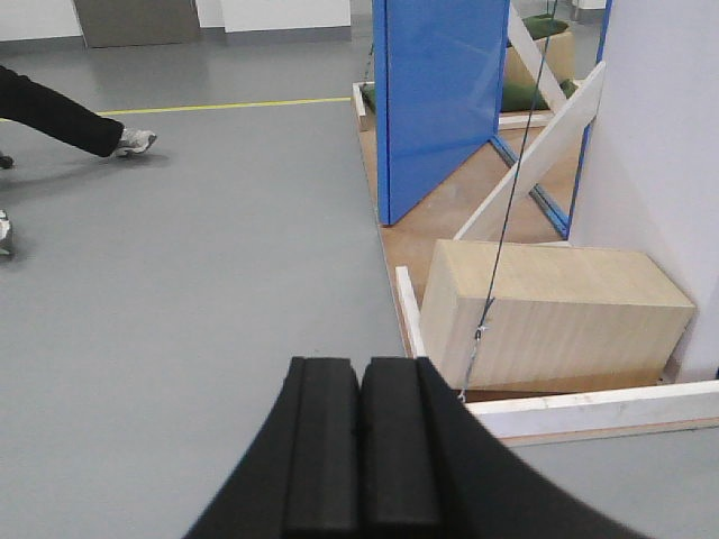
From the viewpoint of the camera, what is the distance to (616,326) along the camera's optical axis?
3.624 ft

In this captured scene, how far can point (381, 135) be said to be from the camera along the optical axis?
1694 mm

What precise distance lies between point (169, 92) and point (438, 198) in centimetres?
208.5

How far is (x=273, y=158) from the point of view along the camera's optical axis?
96.59 inches

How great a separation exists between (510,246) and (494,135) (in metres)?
1.368

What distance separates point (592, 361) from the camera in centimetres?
115.1

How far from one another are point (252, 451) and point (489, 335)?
1.037 m

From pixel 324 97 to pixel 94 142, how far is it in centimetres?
127.8

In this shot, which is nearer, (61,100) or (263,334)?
(263,334)

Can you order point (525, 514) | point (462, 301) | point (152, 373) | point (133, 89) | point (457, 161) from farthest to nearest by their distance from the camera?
point (133, 89) > point (457, 161) > point (152, 373) > point (462, 301) > point (525, 514)

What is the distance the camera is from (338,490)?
8.8cm

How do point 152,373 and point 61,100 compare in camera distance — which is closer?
point 152,373

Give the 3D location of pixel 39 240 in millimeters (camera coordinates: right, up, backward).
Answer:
(-1107, 40, -1951)

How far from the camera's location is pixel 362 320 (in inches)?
59.21

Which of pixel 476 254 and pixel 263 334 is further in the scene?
pixel 263 334

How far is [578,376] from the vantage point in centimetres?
117.2

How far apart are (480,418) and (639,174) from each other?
2.192 feet

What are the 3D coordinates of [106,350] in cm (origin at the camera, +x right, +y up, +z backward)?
(-65.3, -25.6, -145.2)

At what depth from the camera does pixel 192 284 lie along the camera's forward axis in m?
1.680

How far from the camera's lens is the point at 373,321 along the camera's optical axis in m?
1.497

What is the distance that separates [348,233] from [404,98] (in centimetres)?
47.9

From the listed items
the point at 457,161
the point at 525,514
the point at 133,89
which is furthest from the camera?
the point at 133,89

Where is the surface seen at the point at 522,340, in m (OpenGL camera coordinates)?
(0.325, -0.176, -1.106)
